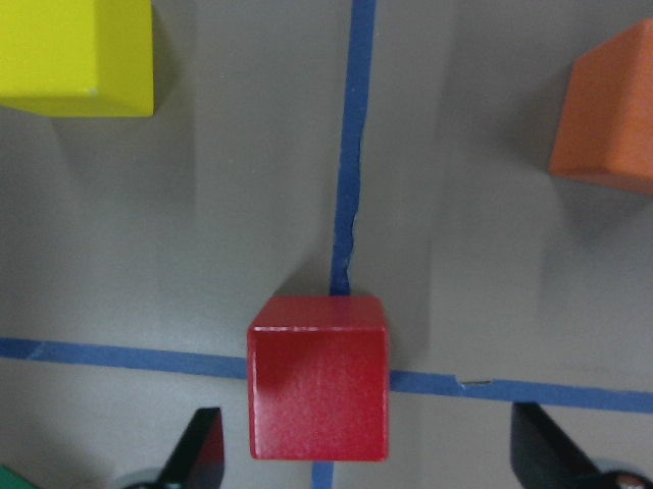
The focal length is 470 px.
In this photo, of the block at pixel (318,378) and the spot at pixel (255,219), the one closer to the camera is the block at pixel (318,378).
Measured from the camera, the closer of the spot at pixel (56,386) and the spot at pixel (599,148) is the spot at pixel (599,148).
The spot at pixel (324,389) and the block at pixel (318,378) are 0.5 cm apart.
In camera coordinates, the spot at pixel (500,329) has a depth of 20.8 cm.
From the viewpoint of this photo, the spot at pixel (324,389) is 16.7 cm away.
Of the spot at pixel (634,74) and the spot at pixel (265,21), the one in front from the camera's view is the spot at pixel (634,74).
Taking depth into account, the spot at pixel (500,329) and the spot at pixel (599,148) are 8.6 cm apart.
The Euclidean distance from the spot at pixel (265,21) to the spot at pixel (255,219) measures 8.3 cm.
